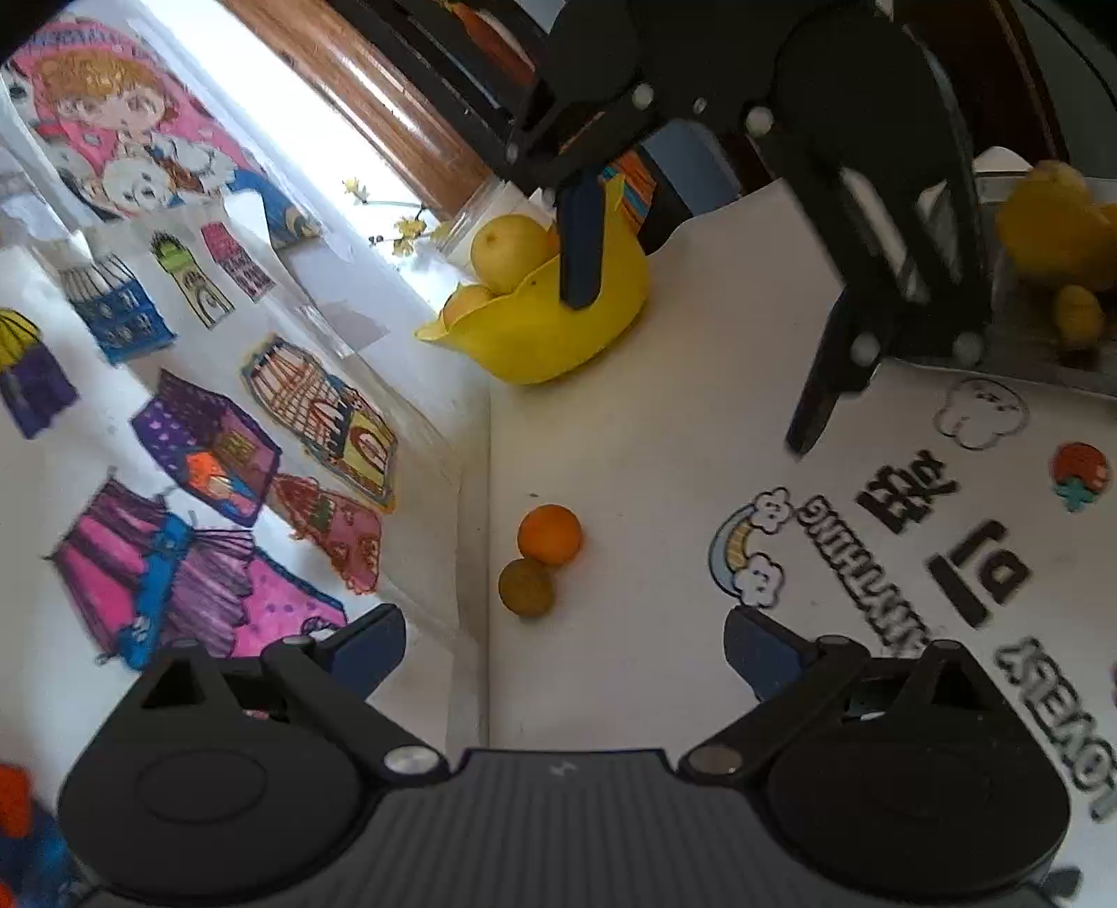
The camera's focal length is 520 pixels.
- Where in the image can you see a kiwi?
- (526, 588)
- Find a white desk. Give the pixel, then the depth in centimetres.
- (664, 434), 28.6 centimetres
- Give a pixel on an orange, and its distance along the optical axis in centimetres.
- (550, 532), 25.8 centimetres
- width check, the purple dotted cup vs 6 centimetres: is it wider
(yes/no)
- I can't answer that: there isn't a purple dotted cup in the photo.
